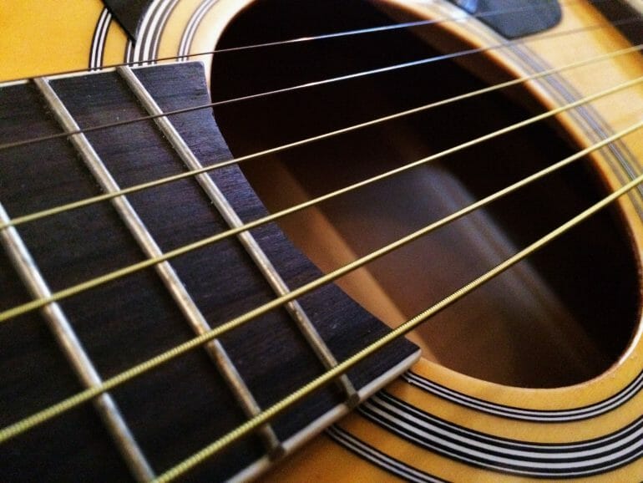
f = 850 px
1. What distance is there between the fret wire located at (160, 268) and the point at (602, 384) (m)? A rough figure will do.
About 0.06 m.
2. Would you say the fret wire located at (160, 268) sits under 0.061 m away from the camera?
No.
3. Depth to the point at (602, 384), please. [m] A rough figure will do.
About 0.12 m.
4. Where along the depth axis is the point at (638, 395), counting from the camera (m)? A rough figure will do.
About 0.12 m.
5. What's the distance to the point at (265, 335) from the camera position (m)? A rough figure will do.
About 0.10 m.
